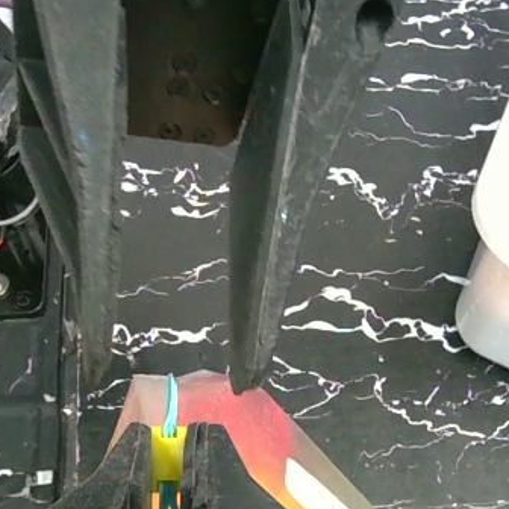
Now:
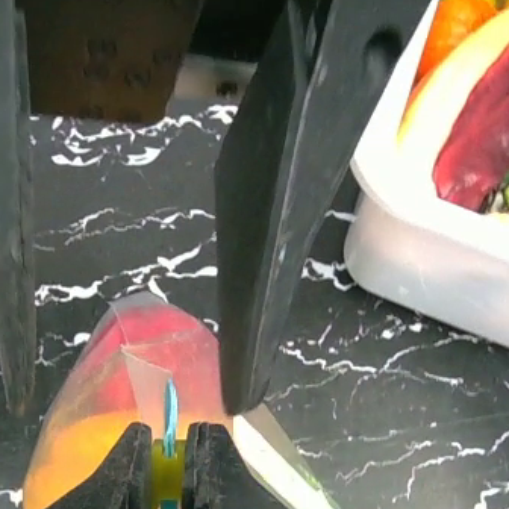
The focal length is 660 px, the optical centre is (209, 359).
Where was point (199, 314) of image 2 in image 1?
[302, 365]
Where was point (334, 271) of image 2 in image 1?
[443, 333]
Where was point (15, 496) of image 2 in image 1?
out of view
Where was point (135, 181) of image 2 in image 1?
hidden
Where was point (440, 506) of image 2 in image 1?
out of view
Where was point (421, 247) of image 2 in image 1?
out of view
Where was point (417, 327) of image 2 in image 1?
out of view
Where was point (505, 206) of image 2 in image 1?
out of view
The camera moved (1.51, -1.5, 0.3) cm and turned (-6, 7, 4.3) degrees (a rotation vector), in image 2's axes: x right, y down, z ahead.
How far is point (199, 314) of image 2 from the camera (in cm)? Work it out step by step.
Same point in image 1: (302, 365)
Lens distortion: small
Without the rotation = (302, 365) rotated by (6, -7, -4.3) degrees = (219, 292)
Parallax in y = 292 - 314 = -22 px
Pixels from centre = 292 - 359 = -67 px
Depth = (focal length * move down - pixels from centre * move ahead) / parallax = (660 * (-1.5) - (-67) * 0.3) / (-22) = (-990 - (-20.1)) / (-22) = -969.9 / (-22) = 44.1 cm
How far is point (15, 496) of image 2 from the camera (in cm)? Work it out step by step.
Same point in image 1: out of view, so can't triangulate
Estimated depth ~ 40.3 cm
